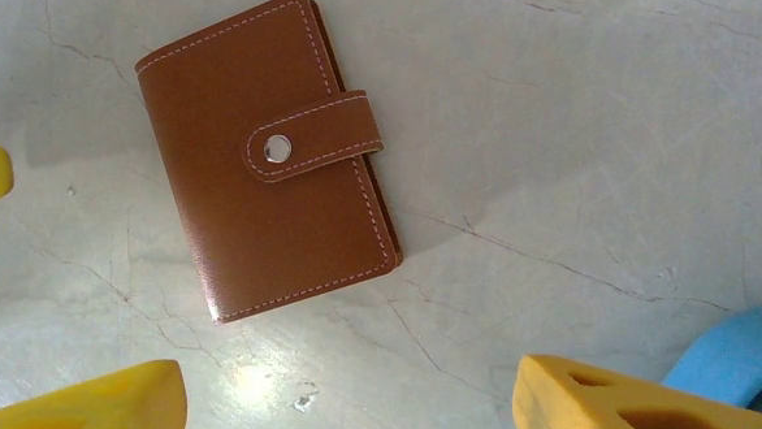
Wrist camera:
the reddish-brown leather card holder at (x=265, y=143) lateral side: left
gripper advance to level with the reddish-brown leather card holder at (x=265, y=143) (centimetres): 9.9
